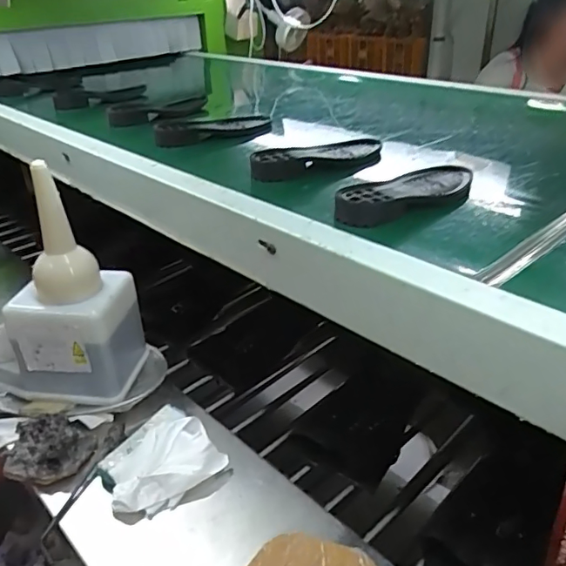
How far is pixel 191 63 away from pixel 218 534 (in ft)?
5.570

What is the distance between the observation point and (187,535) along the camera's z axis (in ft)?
2.026

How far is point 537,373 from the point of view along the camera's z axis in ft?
1.286

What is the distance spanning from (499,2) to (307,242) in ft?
7.278

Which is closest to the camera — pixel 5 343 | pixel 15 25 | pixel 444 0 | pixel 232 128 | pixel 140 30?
pixel 5 343

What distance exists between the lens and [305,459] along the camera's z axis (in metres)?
0.733

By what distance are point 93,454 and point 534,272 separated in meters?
0.597

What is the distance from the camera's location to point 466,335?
429 mm

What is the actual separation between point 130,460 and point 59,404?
0.572 feet

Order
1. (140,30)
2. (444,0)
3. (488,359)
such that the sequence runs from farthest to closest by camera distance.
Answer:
1. (444,0)
2. (140,30)
3. (488,359)

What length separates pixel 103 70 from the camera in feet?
5.473

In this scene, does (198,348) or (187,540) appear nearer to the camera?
(187,540)

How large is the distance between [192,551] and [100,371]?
0.288 m

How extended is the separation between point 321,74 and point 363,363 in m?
0.958

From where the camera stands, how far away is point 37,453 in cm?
68.0

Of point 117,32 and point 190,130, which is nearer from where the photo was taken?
point 190,130

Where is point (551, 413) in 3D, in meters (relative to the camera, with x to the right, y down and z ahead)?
(0.204, 0.099, 0.397)

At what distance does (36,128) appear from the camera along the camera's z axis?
0.944 metres

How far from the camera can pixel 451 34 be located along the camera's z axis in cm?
240.2

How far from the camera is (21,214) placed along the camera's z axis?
154.8cm

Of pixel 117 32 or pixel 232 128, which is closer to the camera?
pixel 232 128

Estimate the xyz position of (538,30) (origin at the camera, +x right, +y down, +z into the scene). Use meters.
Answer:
(0.849, -0.837, 1.739)

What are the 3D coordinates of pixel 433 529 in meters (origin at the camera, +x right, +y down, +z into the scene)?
(0.180, 0.295, 0.626)
